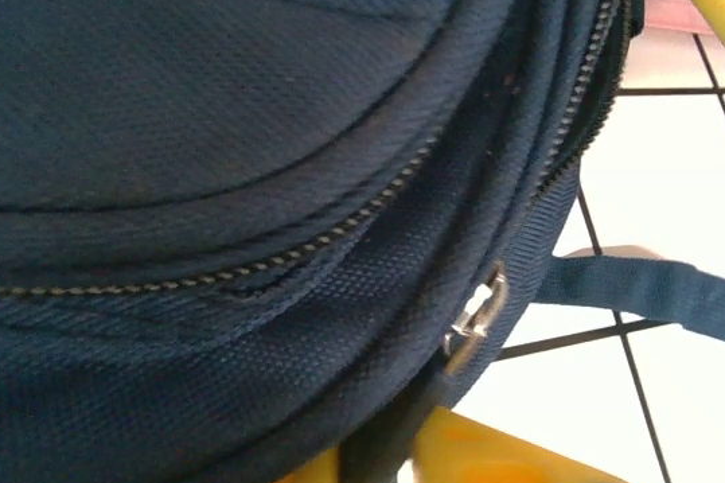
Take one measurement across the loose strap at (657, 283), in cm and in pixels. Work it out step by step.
Real size ~ 2.5 cm
Edges: (649, 320), (663, 260)
Size in the image = sqrt((663 - 649)**2 + (320 - 260)**2) = 62 px
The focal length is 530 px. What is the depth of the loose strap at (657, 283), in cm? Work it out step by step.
Depth = focal length * real size / size in the image = 530 * 2.5 / 62 = 21.4 cm
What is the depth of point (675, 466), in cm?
18.9
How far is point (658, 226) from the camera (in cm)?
21.9
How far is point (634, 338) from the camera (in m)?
0.20
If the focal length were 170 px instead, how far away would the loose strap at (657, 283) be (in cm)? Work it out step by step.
Depth = focal length * real size / size in the image = 170 * 2.5 / 62 = 6.9 cm
